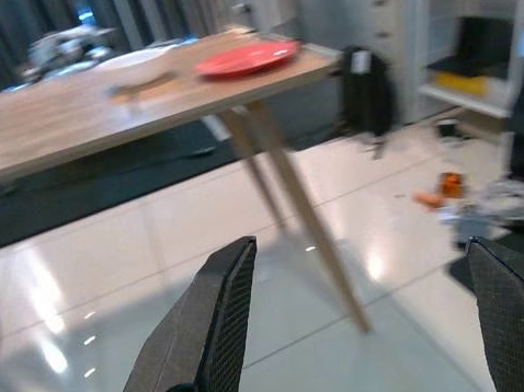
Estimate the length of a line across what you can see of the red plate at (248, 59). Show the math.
Physical span ≈ 19.5 cm
Endpoints: (198, 74), (300, 45)
Span in the image = sqrt((300 - 198)^2 + (74 - 45)^2) = 106 px
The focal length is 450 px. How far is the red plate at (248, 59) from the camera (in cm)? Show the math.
Distance from the camera = focal length * physical span / span in the image = 450 * 19.5 / 106 = 82.8 cm
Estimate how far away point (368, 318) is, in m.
1.095
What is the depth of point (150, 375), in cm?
6.8
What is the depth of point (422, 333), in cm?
102.9
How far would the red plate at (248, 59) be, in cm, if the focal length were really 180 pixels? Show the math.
Distance from the camera = focal length * physical span / span in the image = 180 * 19.5 / 106 = 33.1 cm
